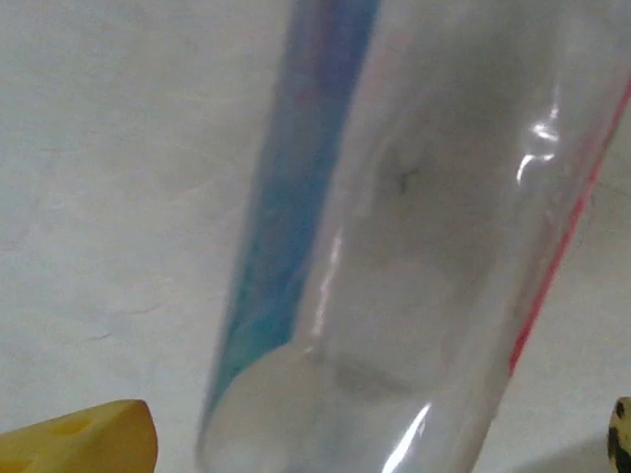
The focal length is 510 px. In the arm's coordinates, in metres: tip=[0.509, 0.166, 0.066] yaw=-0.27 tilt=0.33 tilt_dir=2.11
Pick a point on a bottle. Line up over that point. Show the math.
Bottle: at (465, 57)
Spot straight below the gripper: (419, 327)
Gap right in the image ≈ 0.010 m
Gap up in the image ≈ 0.067 m
Image right, in the arm's axes = (cos(yaw), sin(yaw)) = (cos(-0.27), sin(-0.27)) = (0.964, -0.267)
Image up, in the arm's axes = (-sin(yaw), cos(yaw)) = (0.267, 0.964)
Move = gap right × image right + gap up × image up = 0.010 × (0.964, -0.267) + 0.067 × (0.267, 0.964) = (0.028, 0.062) m
Goal = tip + move = (0.509, 0.166) + (0.028, 0.062) = (0.537, 0.228) m
Distance to move = √(0.028² + 0.062²) = 0.068 m
Lined up to begin with (within 0.02 m)? 0.068 ≥ 0.02, so no
